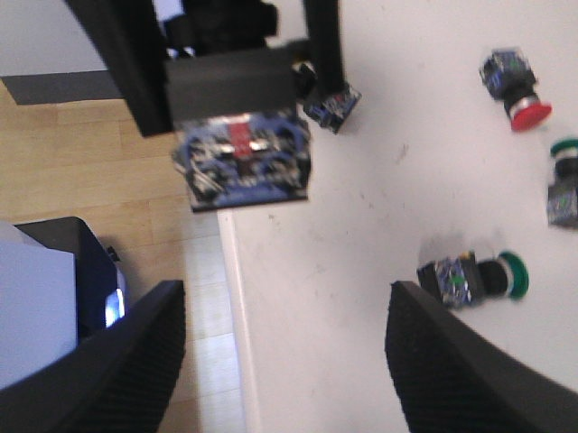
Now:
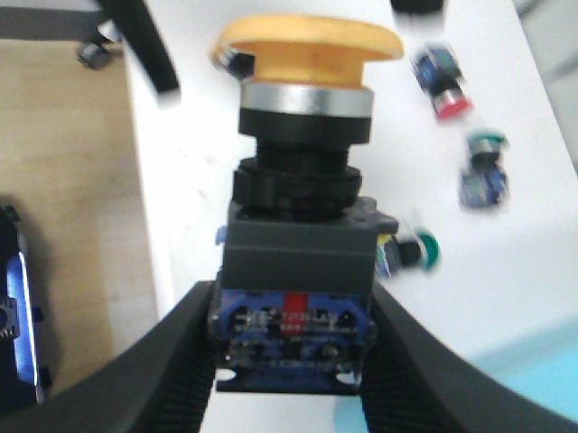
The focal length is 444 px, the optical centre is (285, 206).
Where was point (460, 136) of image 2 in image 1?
[543, 147]
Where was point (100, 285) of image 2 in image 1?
[189, 321]
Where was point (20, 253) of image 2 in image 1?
[118, 291]
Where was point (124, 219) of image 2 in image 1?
[209, 257]
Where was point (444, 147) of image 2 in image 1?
[525, 159]
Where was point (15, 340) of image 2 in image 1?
hidden
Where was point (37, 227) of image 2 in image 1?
[133, 267]
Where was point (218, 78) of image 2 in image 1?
hidden
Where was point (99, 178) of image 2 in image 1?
[187, 219]
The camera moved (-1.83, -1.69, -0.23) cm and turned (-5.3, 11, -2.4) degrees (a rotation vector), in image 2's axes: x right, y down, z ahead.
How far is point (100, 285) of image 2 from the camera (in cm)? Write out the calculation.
Match in image 1: (189, 321)
Lens distortion: small
Corrected for the turn = (189, 321) rotated by (5.3, -11, 2.4) degrees = (93, 278)
Shift in x = 93 − 100 = -7 px, too small to triangulate
Depth ≈ 100.4 cm
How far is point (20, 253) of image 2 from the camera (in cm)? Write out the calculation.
Match in image 1: (118, 291)
Lens distortion: small
Corrected for the turn = (118, 291) rotated by (5.3, -11, 2.4) degrees = (12, 246)
Shift in x = 12 − 20 = -8 px, too small to triangulate
Depth ≈ 86.2 cm
